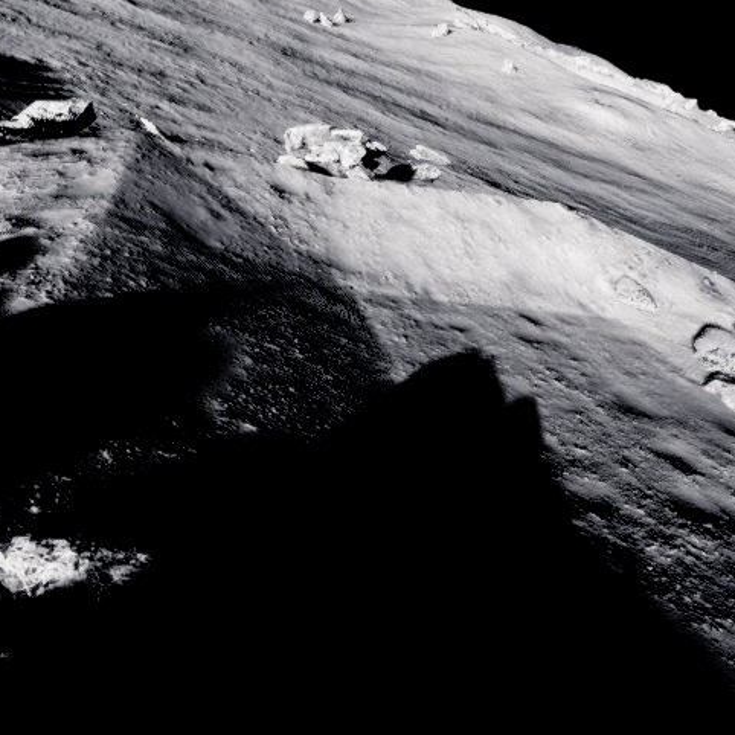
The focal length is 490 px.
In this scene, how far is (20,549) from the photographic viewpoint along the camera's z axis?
2906mm

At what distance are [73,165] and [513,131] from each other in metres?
74.6

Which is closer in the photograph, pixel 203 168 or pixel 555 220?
pixel 203 168

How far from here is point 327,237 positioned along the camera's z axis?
32.3 ft

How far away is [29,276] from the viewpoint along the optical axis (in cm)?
556

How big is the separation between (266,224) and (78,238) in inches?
142

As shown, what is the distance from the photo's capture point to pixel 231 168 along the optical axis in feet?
33.9

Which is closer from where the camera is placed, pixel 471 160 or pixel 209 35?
pixel 471 160

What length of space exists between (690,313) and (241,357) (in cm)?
1024

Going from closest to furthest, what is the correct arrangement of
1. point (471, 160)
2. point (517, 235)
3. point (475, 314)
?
1. point (475, 314)
2. point (517, 235)
3. point (471, 160)

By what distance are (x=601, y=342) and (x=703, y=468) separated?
3636mm

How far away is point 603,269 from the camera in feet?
38.0

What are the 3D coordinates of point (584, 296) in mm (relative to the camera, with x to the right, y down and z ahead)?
(4982, -1603, 10917)

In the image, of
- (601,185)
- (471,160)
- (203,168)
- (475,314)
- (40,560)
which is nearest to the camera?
(40,560)

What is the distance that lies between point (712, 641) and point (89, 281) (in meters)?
7.13

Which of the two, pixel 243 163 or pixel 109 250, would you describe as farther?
pixel 243 163

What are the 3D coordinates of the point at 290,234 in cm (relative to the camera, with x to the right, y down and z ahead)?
(-140, -248, 951)

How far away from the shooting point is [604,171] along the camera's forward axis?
65617 millimetres

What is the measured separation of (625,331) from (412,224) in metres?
5.19

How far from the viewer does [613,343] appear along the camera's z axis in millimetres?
9446

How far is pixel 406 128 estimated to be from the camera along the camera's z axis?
5069 cm

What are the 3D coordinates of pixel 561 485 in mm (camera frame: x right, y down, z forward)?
(2259, 1370, 5403)

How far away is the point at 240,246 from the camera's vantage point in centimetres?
838
